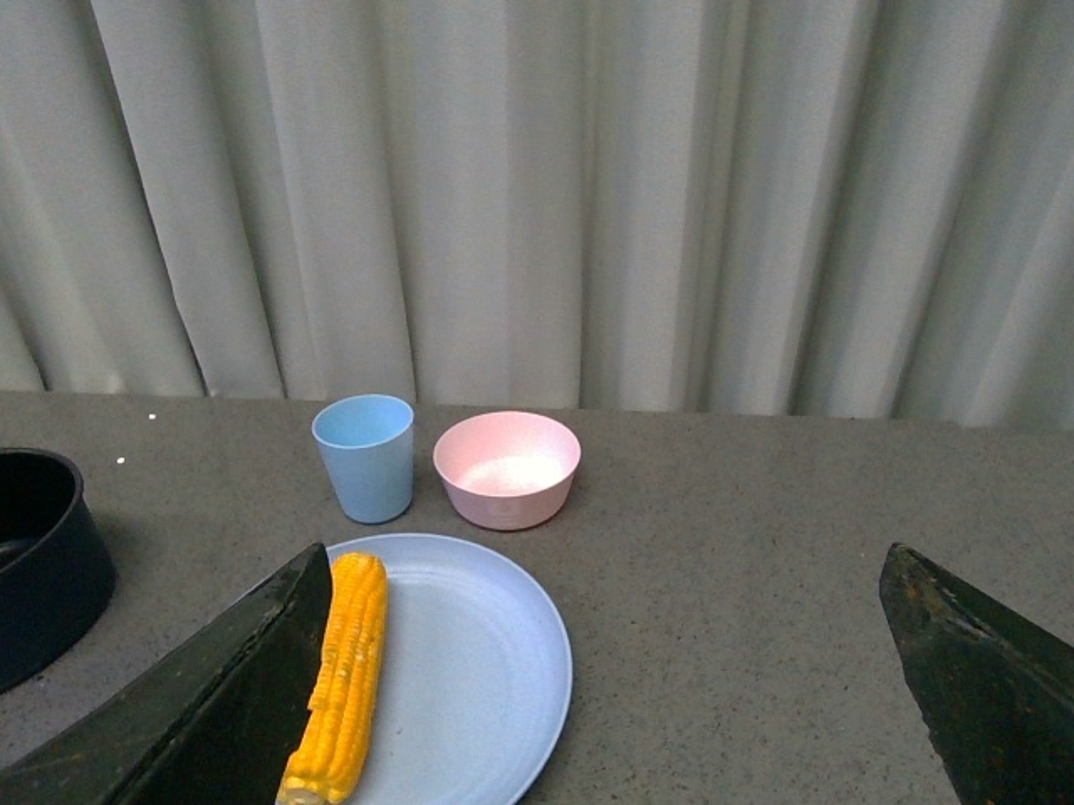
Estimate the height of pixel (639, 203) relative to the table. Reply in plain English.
Its height is 207 millimeters.
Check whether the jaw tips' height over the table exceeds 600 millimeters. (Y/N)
N.
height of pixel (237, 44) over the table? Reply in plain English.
Its height is 337 millimeters.
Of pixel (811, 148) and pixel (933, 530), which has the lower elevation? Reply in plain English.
It's pixel (933, 530).
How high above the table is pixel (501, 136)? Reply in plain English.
Its height is 267 millimeters.
